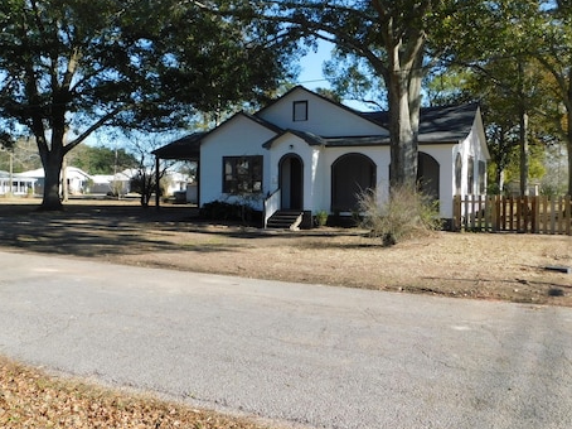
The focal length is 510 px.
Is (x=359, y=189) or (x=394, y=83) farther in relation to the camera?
(x=359, y=189)

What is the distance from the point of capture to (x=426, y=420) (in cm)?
379

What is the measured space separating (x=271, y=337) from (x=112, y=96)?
22528mm

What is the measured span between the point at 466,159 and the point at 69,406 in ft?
68.3

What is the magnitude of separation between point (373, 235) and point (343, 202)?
23.5 feet

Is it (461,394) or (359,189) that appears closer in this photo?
(461,394)

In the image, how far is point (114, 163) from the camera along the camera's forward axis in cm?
6299

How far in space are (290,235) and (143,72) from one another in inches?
524

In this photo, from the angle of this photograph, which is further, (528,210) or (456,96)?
(456,96)

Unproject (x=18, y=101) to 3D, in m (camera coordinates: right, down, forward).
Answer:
(-13.61, -5.73, 24.93)

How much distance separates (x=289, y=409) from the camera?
12.9 feet

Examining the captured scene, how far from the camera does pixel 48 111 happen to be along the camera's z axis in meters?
25.4

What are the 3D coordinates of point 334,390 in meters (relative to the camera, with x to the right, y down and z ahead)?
(0.40, 1.45, 4.29)

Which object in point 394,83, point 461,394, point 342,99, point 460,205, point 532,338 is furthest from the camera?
point 342,99

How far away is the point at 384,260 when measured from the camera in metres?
11.7

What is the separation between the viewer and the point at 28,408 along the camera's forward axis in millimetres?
3732

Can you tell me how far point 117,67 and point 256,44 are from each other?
11459 millimetres

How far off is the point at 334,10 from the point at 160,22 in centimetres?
561

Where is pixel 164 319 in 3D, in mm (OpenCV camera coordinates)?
(-1536, 1323, 6381)

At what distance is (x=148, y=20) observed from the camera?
1351 centimetres

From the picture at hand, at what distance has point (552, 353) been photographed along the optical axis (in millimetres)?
5326

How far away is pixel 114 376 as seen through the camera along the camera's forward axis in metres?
4.48

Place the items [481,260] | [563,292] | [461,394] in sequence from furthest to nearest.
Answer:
[481,260] → [563,292] → [461,394]
